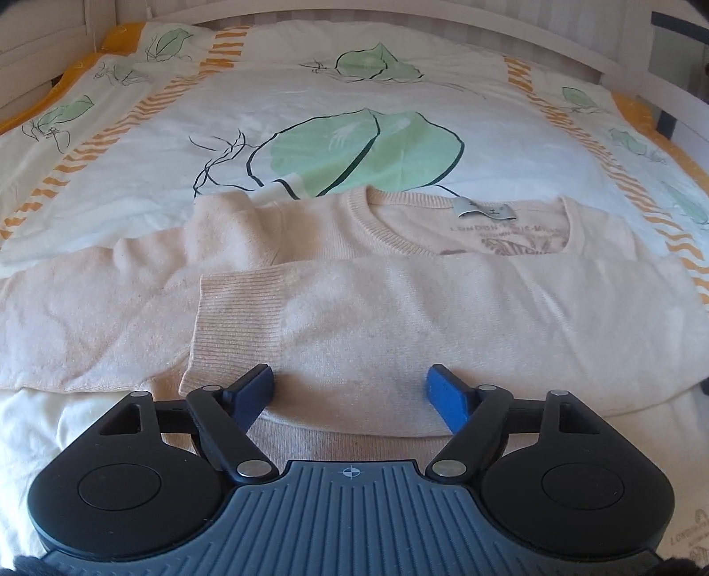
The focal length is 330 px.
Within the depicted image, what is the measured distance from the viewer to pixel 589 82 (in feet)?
2.232

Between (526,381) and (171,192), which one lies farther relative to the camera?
(171,192)

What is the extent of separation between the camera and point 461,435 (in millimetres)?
72

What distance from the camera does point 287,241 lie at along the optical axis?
197 millimetres

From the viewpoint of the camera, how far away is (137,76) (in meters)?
0.525

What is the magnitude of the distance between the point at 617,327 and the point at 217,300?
0.232m

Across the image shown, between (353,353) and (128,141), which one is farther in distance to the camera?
(128,141)

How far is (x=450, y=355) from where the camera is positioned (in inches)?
5.72

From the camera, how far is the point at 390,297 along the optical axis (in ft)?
0.555

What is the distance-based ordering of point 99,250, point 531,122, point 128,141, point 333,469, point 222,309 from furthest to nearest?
point 531,122, point 128,141, point 99,250, point 222,309, point 333,469

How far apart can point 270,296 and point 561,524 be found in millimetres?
154

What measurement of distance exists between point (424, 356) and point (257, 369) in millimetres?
73

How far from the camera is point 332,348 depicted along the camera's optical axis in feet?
0.483

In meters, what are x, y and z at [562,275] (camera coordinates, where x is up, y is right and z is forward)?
(0.014, 0.134, 0.179)

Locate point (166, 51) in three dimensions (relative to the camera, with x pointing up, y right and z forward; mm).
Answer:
(689, -517, 623)

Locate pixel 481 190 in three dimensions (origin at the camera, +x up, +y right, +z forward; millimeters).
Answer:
(89, 109, 252)

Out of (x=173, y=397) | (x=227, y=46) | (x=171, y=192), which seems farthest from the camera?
(x=227, y=46)

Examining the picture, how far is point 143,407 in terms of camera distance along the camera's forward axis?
7.9cm

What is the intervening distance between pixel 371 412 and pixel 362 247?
4.09 inches

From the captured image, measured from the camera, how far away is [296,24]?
0.643m

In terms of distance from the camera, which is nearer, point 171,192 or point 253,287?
point 253,287

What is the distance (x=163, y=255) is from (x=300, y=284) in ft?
0.319

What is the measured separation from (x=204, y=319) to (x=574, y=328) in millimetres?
197
